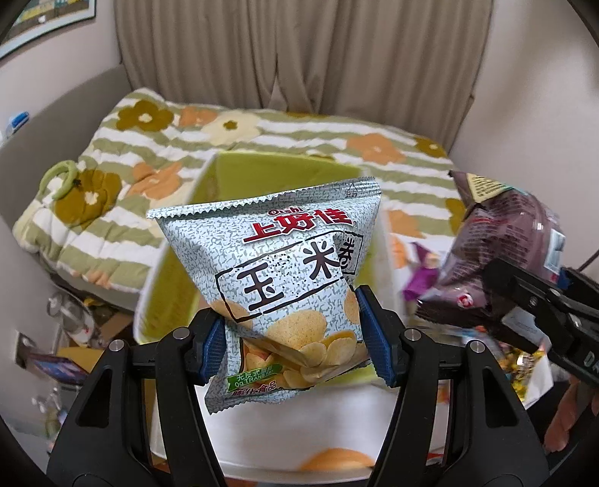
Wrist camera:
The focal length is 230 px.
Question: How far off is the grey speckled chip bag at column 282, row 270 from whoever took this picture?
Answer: 0.079m

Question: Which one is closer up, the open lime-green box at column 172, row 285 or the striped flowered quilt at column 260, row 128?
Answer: the open lime-green box

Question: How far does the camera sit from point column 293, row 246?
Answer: 0.083m

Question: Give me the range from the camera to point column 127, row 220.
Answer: 0.602m

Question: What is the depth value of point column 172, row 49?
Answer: 0.846m

